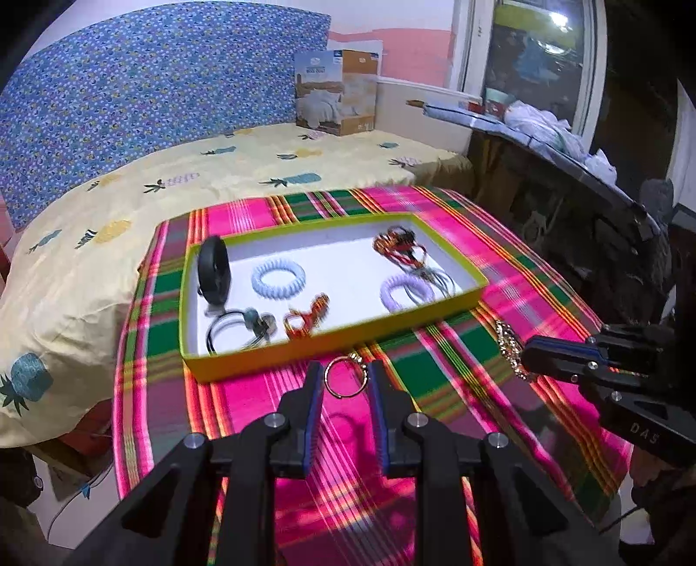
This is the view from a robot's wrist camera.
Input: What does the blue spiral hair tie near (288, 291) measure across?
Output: I'd put it at 5.4 centimetres.
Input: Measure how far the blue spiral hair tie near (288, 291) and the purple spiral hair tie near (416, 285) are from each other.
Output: Estimated: 12.9 centimetres.
